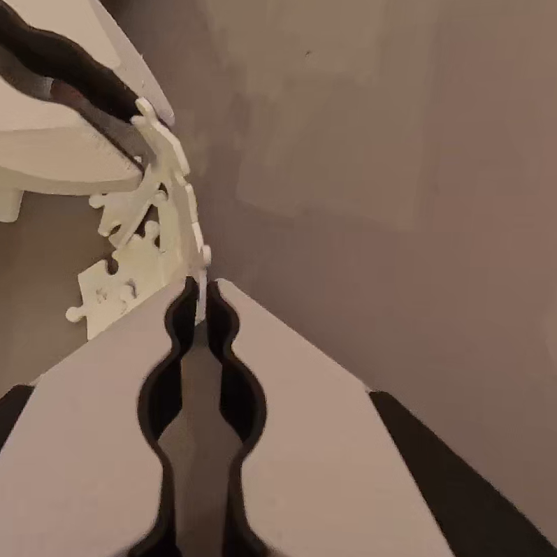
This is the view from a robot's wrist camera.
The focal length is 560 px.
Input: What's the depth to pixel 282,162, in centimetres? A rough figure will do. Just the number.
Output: 17
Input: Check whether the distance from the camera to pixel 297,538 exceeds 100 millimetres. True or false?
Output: False.
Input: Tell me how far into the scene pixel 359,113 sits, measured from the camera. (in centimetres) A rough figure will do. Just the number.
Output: 17
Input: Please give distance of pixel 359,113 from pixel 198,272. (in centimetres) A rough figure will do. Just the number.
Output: 6
